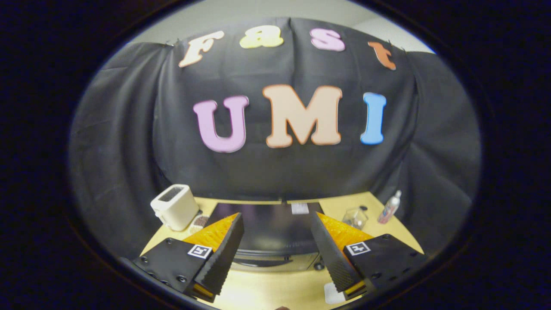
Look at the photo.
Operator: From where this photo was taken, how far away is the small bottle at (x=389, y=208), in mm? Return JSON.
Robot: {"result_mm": 432}
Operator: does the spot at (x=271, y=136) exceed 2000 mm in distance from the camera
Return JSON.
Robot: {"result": false}
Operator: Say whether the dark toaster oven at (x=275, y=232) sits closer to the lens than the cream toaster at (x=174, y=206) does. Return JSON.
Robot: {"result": true}
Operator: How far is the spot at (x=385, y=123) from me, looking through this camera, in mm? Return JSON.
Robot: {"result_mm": 596}
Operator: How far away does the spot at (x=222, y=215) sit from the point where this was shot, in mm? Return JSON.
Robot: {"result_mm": 343}
